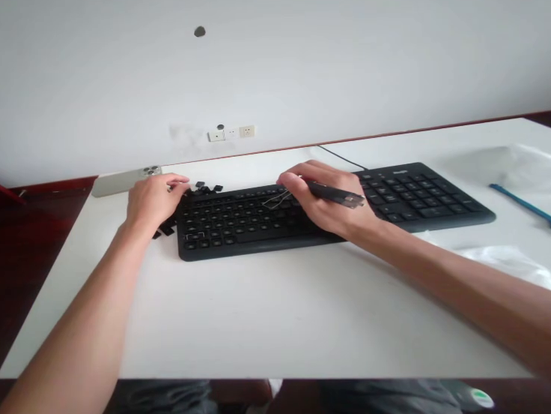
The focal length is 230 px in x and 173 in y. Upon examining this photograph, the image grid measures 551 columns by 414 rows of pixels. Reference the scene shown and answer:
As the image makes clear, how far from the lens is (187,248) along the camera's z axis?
0.339 m

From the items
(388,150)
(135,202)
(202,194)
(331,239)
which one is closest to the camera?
(135,202)

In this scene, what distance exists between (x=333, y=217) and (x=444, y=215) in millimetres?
182

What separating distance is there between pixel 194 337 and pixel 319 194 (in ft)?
0.841

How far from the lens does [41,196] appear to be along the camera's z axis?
53.31 inches

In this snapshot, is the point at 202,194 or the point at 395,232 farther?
the point at 202,194

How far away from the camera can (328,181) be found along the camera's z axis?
0.304 meters

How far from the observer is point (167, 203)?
1.033 ft

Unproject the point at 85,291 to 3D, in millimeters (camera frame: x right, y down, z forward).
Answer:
(-215, 134, 230)

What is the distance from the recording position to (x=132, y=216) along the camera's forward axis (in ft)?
0.941

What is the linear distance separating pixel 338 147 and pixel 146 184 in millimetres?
406

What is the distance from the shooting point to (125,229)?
269mm

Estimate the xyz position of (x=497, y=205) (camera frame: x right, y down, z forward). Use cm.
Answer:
(28.4, -0.9, 43.5)

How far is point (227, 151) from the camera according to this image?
1.424m

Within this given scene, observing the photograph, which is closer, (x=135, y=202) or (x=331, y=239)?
(x=135, y=202)

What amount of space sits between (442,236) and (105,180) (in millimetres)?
579

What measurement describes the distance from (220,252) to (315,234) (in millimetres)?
140

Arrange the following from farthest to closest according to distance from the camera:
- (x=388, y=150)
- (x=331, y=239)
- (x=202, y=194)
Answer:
1. (x=388, y=150)
2. (x=202, y=194)
3. (x=331, y=239)

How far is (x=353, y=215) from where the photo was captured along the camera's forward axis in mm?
312

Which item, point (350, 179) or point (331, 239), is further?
point (331, 239)

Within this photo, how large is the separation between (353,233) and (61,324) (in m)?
0.352

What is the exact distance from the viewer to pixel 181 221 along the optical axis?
366mm

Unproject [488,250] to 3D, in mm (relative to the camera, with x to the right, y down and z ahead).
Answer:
(236, 64, 384)
